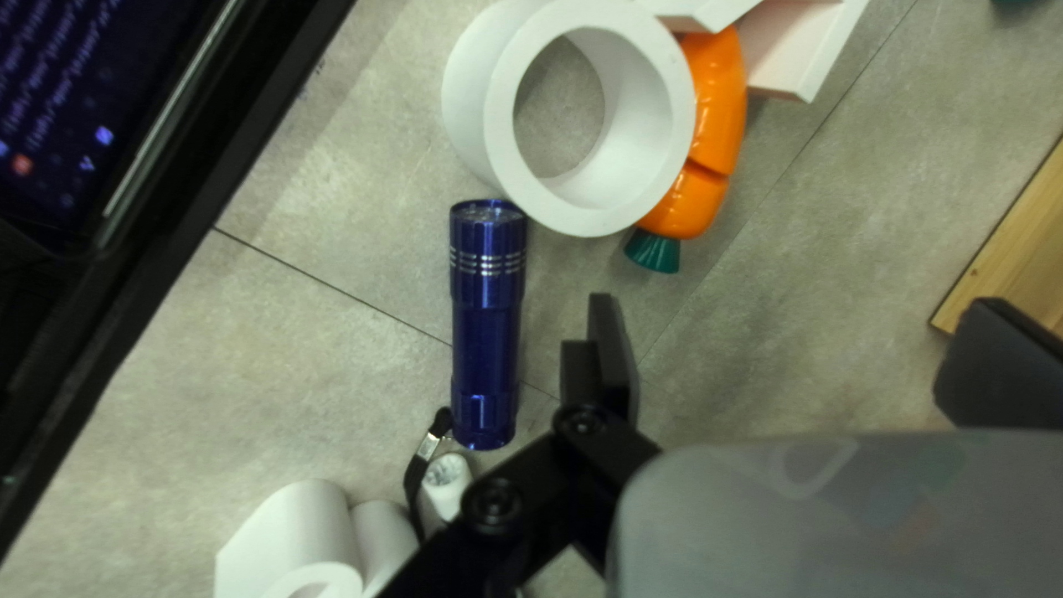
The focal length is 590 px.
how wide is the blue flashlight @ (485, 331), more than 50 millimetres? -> No
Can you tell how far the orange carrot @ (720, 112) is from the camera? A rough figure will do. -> 186 millimetres
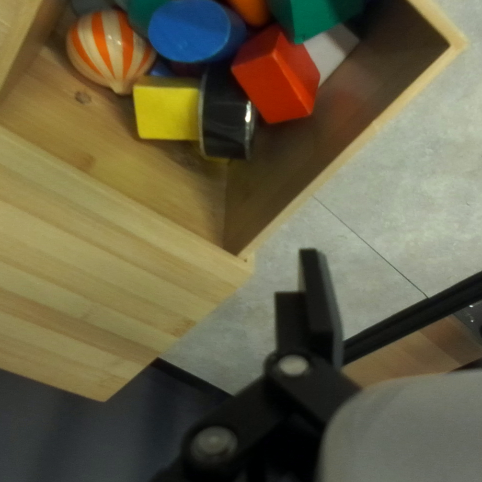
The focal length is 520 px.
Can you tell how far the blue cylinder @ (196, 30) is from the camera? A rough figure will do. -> 268 millimetres
